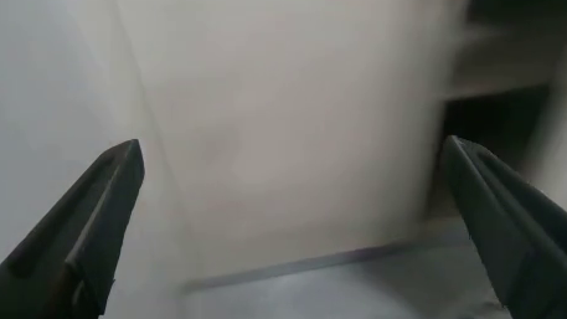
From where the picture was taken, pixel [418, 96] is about 57.2 cm away.
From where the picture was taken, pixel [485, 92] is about 58.5 cm away.
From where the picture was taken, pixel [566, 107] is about 61.3 cm away.
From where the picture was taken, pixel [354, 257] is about 85.2 cm away.
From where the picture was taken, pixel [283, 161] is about 61.8 cm away.
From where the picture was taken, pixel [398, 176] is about 68.6 cm away.
